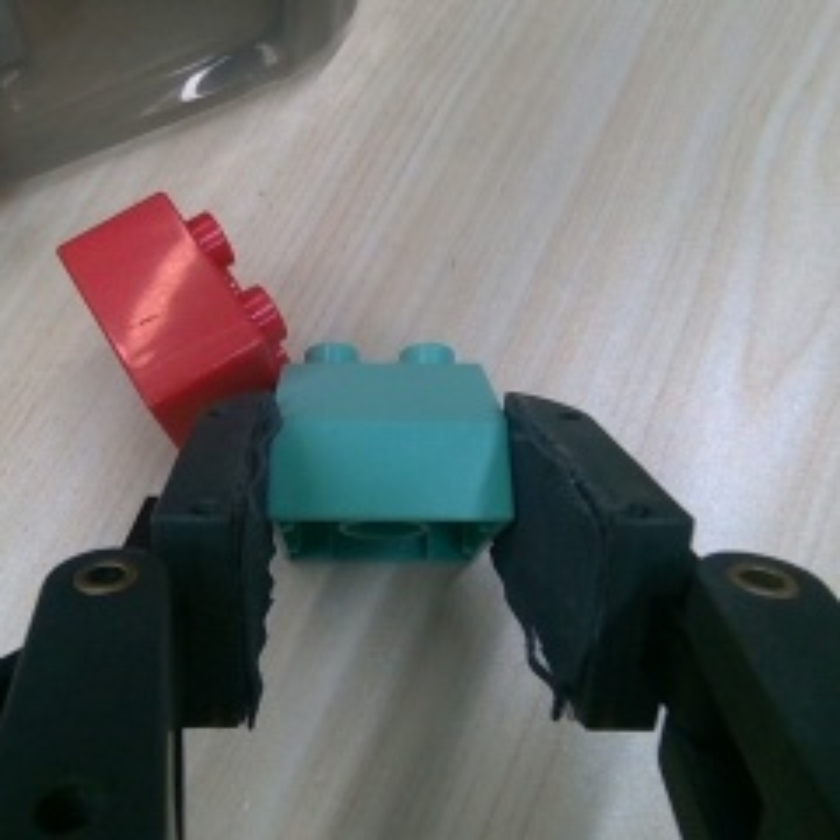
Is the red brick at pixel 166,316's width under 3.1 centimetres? yes
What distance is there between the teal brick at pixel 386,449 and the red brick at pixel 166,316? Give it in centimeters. 3.8 centimetres
